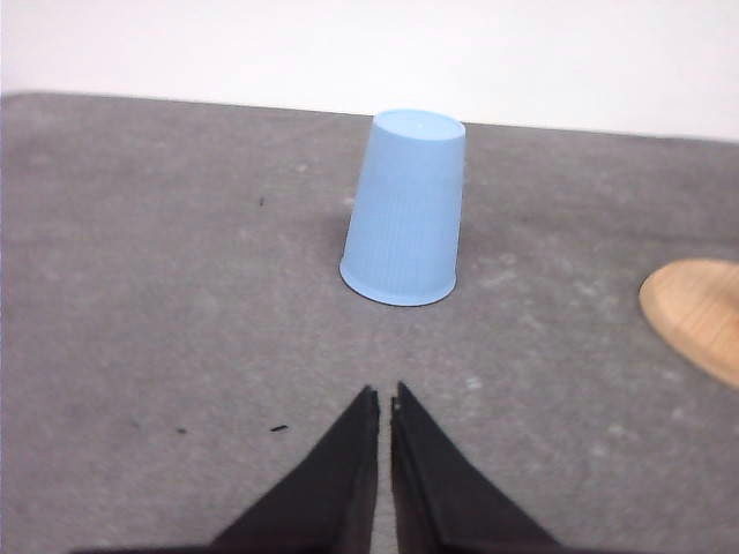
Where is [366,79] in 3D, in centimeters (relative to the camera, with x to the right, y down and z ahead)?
(-2.3, -25.2, 67.1)

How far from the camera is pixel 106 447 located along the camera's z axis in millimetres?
235

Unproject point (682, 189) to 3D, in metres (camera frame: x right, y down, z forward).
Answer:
(0.326, -0.094, 0.576)

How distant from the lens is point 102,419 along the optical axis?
0.25 m

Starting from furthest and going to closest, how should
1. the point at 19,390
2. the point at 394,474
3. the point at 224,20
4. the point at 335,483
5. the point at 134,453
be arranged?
1. the point at 224,20
2. the point at 19,390
3. the point at 134,453
4. the point at 394,474
5. the point at 335,483

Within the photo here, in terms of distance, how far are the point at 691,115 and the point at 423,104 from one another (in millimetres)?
374

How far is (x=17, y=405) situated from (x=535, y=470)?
0.25 meters

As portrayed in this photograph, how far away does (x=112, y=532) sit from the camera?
203 millimetres

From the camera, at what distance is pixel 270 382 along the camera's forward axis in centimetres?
27.8

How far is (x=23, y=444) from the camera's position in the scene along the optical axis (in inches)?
9.11

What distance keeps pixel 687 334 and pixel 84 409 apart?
346 millimetres

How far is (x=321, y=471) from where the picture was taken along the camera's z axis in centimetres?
8.7

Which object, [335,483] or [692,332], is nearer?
[335,483]

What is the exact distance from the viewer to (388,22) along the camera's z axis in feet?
2.09

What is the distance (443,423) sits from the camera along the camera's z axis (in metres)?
0.27

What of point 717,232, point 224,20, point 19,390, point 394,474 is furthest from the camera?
point 224,20

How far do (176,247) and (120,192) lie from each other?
0.11m

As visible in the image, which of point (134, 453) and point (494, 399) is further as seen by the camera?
point (494, 399)

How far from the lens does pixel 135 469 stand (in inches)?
8.96

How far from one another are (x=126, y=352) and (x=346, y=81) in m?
0.49

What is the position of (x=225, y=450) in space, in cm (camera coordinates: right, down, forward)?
(-7.2, 7.9, 24.0)

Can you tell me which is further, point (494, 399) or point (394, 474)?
point (494, 399)

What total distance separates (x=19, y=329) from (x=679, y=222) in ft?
1.76
